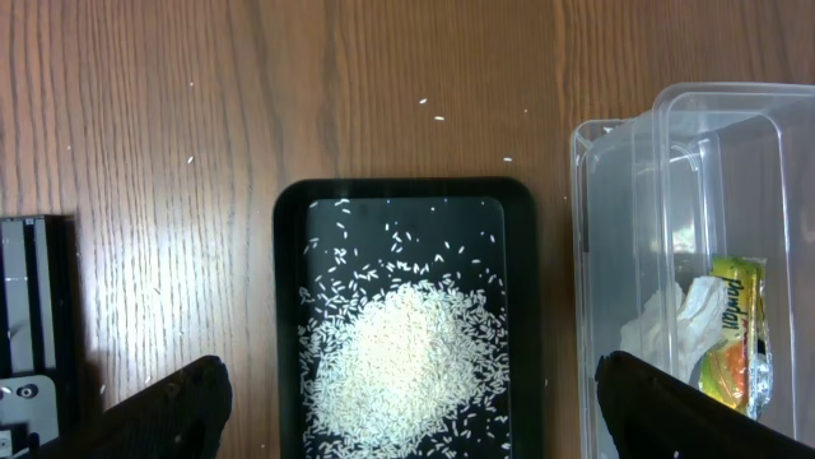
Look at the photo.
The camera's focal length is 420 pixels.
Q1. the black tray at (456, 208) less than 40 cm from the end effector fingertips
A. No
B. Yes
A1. B.

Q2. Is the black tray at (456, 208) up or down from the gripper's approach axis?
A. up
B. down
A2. B.

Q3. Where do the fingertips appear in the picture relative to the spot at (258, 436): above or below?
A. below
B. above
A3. B.

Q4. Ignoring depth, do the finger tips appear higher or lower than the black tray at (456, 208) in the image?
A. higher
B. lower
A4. B.

